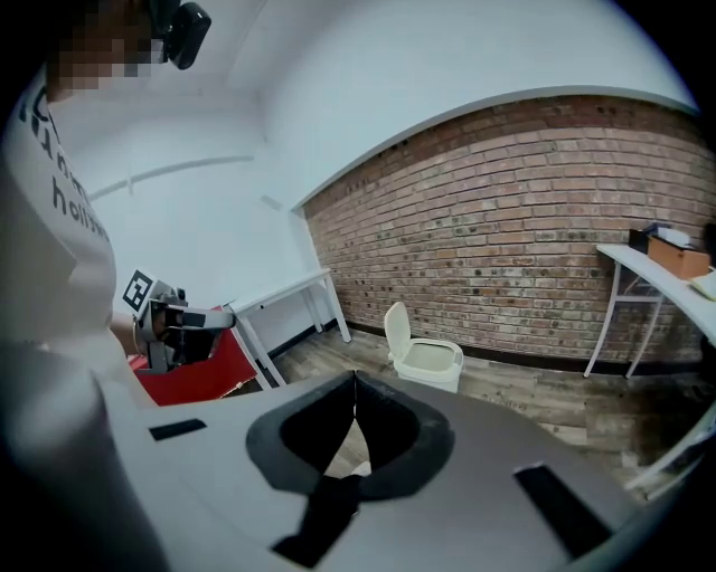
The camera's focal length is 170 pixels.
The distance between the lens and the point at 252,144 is 1342 millimeters.
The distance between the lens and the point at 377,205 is 1111 millimeters.
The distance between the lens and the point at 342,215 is 1368 millimeters.
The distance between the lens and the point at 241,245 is 1403 millimeters.
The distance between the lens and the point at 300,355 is 1620 millimeters.
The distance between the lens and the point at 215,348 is 235 millimeters.
